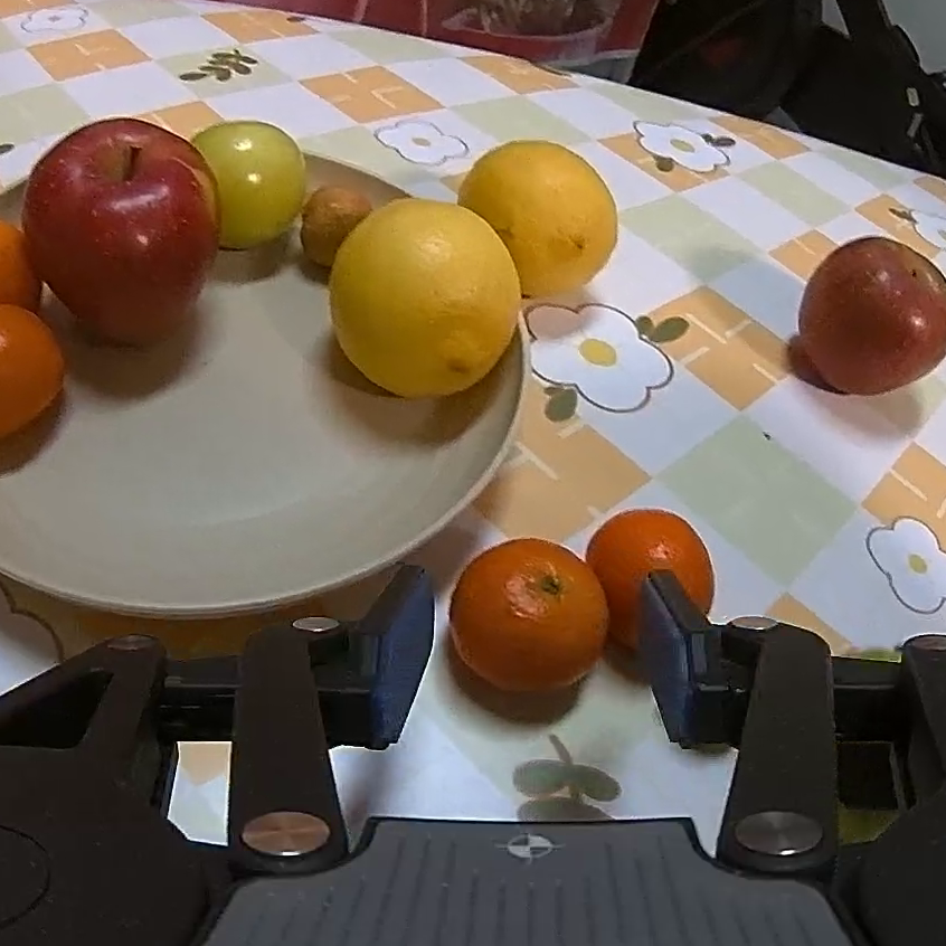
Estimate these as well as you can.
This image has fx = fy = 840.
1. Can you estimate how wide the yellow lemon @ (426,298) actually is? Measure in cm. Round it. Digits only.
5
2. How far does the exercise bike @ (737,40) lie from the point of view of this shot? Measure in cm. Round it. Digits only.
133
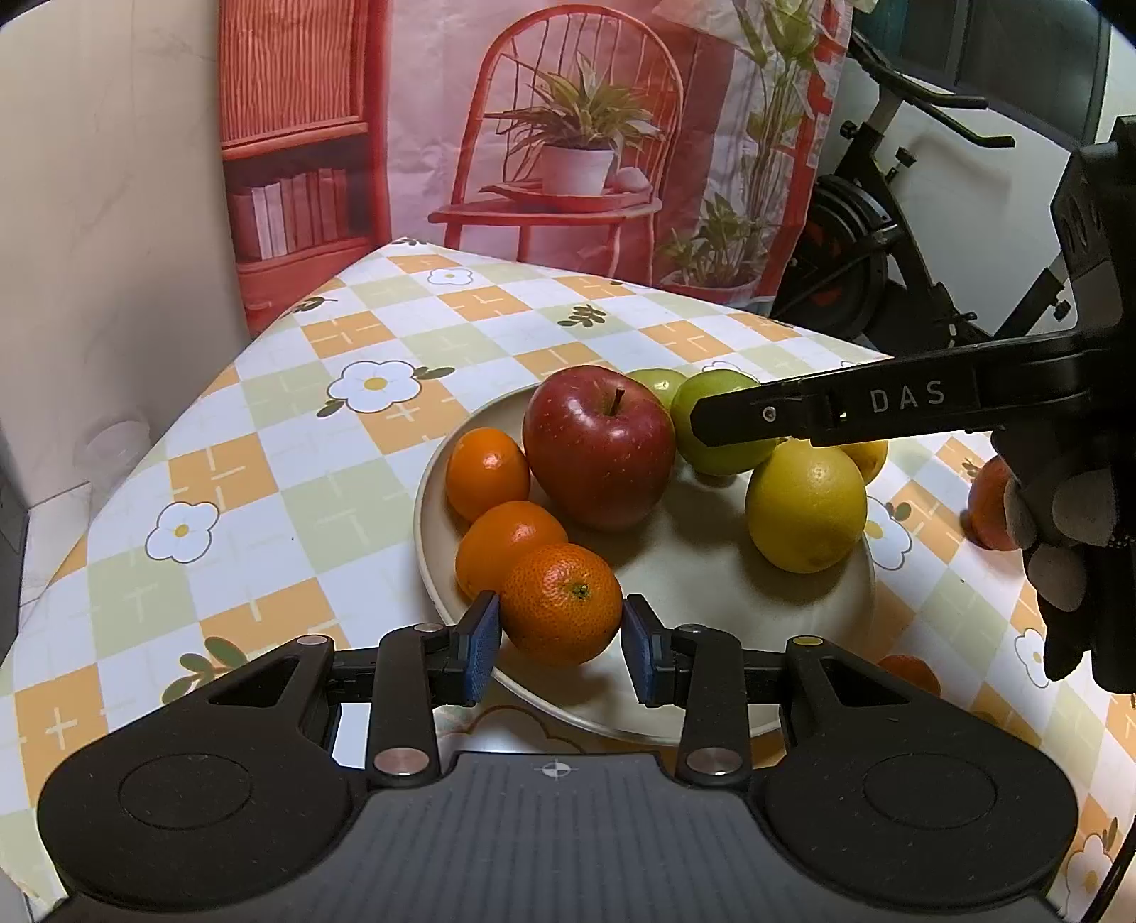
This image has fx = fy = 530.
3. Can you estimate how wide the big shiny red apple @ (597,434) actually is? Measure in cm. Round it. Digits only.
6
4. How far does the fat yellow lemon @ (806,501) lie from the point of view of this shot? Measure in cm. Round it. Digits only.
19
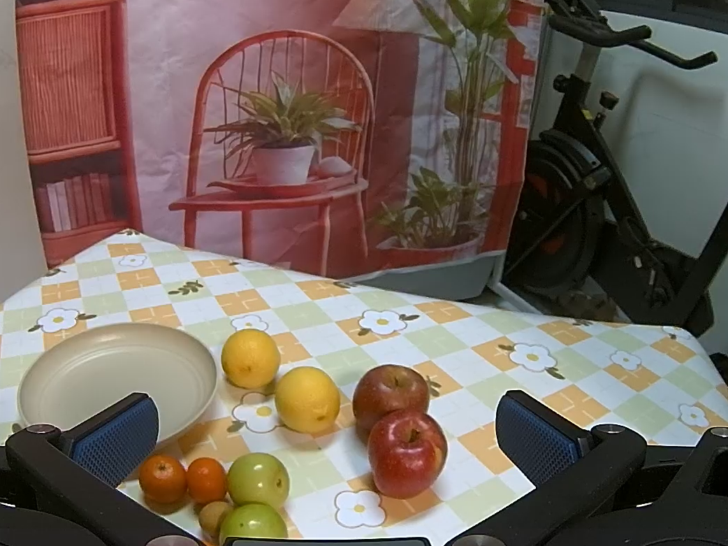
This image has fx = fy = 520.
5. Can you estimate how wide the round yellow lemon @ (251,357) actually is? Measure in cm. Round it. Digits only.
5
6. How far does the red apple @ (406,449) lie from the point of view of this shot? Measure in cm. Round it. Digits only.
36
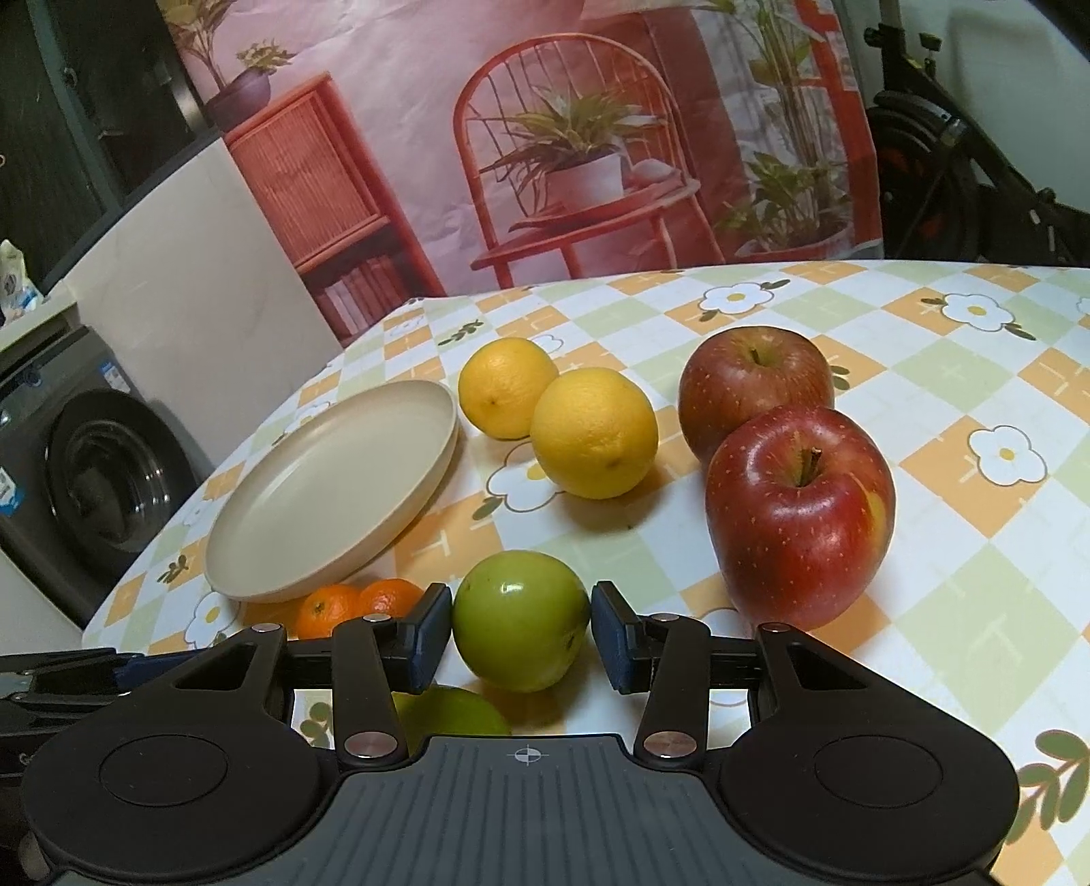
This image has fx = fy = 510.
7. Can you estimate how wide the yellow fruit @ (592,429) actually is? Measure in cm. Round it. Digits only.
6
8. How far does the cream plate @ (346,481) lie from the point of view of this shot? Measure in cm. Round it. Digits only.
33
